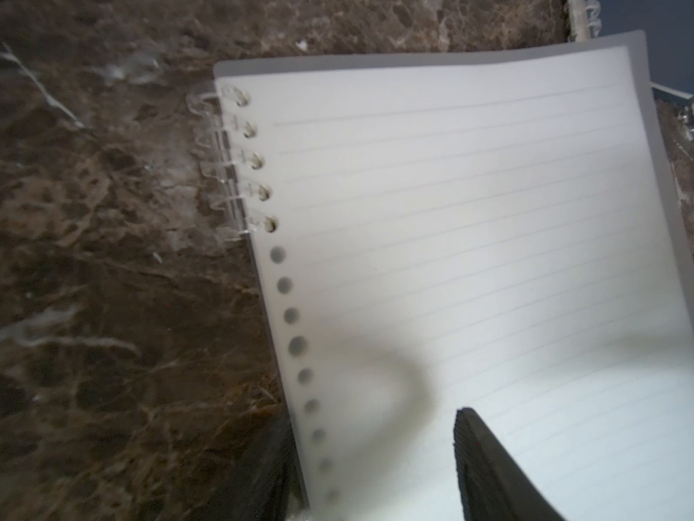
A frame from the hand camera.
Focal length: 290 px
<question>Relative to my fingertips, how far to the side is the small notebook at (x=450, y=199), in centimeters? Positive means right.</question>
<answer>+3.0</answer>
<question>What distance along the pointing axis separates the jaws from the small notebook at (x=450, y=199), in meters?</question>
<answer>0.052</answer>
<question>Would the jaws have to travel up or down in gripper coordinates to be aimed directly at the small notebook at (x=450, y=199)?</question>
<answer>up</answer>
